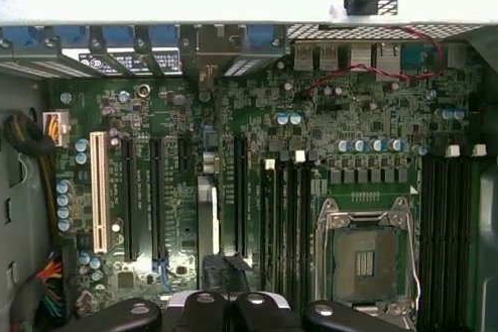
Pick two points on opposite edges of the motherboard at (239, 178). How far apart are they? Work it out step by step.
Physical size: about 27.5 cm
Endpoints: (56, 178), (423, 178)
Size in pixels = 423 - 56 = 367 px
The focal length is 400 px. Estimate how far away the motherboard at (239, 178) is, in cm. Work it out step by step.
Distance = focal length * physical size / size in pixels = 400 * 27.5 / 367 = 30.0 cm
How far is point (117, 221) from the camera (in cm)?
29.0
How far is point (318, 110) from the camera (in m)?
0.29
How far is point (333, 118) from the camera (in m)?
0.29
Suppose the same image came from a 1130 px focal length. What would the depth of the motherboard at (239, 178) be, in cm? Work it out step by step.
Distance = focal length * physical size / size in pixels = 1130 * 27.5 / 367 = 84.7 cm
